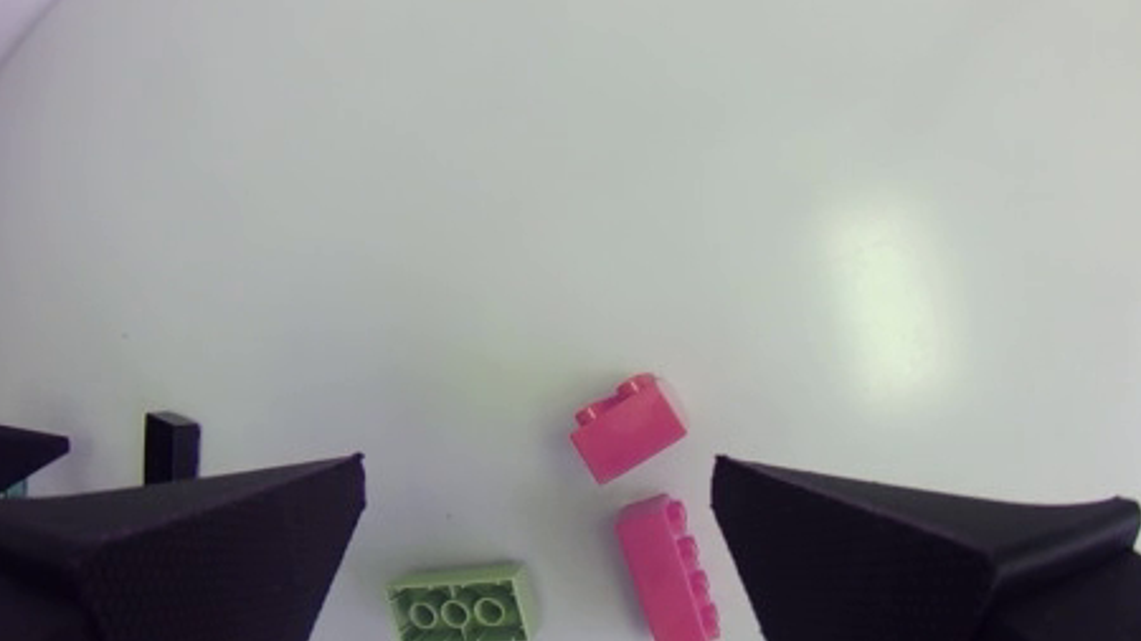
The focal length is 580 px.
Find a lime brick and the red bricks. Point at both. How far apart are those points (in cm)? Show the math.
Lime brick: pixel (462, 611), depth ≈ 22.7 cm
Red bricks: pixel (627, 426), depth ≈ 16.9 cm
Gap in the image plane ≈ 11.2 cm
Depth gap = 22.7 - 16.9 = 5.8 cm
Distance = √(gap in the image plane² + depth gap²) = √(11.2² + 5.8²) = 12.6 cm
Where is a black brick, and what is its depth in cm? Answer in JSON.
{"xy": [171, 444], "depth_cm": 26.9}
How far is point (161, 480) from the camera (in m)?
0.27
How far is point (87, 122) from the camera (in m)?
0.36
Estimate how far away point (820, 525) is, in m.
0.07
